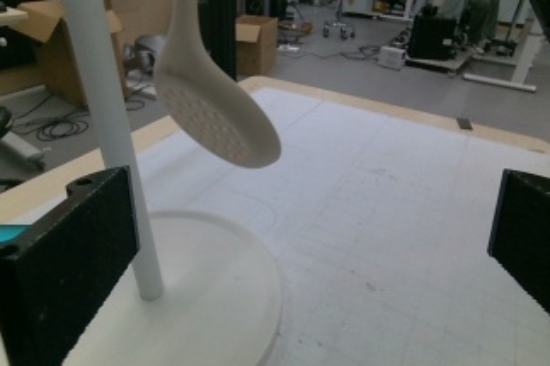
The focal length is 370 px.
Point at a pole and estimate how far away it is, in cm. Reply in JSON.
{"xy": [106, 128], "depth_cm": 20.8}
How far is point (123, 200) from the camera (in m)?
0.09
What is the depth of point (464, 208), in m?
0.42
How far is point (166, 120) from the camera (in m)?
0.62
